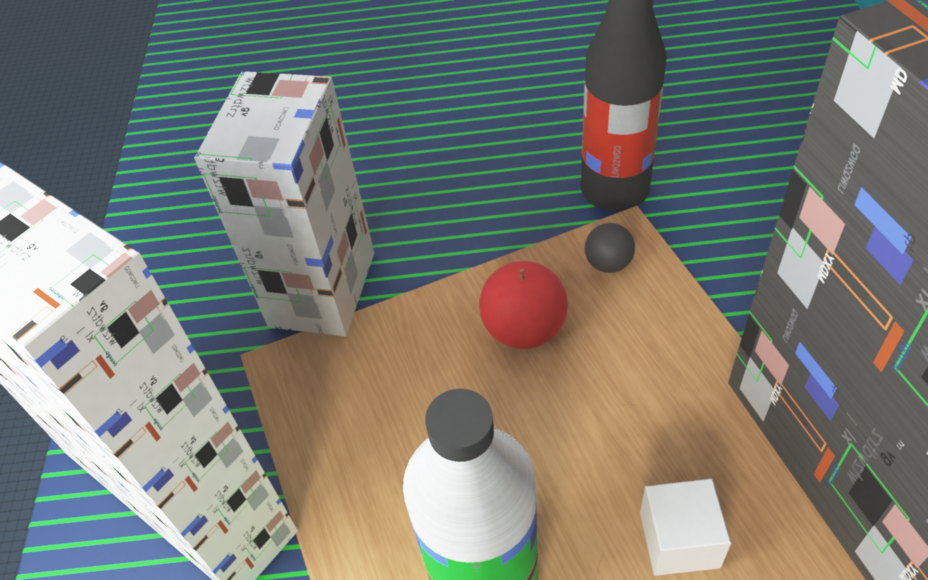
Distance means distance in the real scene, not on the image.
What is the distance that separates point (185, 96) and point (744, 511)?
66.1 centimetres

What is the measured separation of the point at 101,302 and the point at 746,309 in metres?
0.48

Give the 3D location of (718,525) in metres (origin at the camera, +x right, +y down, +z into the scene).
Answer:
(0.152, 0.141, 0.513)

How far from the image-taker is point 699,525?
51.4 centimetres

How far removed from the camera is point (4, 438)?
162.6 centimetres

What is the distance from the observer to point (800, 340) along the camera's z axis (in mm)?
505

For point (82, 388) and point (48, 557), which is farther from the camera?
point (48, 557)

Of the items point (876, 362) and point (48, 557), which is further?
point (48, 557)

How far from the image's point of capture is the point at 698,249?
703mm

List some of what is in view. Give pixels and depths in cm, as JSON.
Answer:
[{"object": "ball", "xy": [610, 247], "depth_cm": 66.3}, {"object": "bottle", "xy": [472, 494], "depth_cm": 39.6}]

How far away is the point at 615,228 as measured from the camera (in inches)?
26.32

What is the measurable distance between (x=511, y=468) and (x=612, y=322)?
0.909 ft

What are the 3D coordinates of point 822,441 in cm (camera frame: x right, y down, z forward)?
(21.7, 9.2, 52.0)

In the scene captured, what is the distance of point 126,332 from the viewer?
14.43 inches

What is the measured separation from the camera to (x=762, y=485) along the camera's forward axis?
0.57 metres

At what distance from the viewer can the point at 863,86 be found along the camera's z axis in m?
0.38

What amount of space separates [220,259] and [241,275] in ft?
0.09

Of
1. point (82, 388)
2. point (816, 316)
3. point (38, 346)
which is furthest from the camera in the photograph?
point (816, 316)
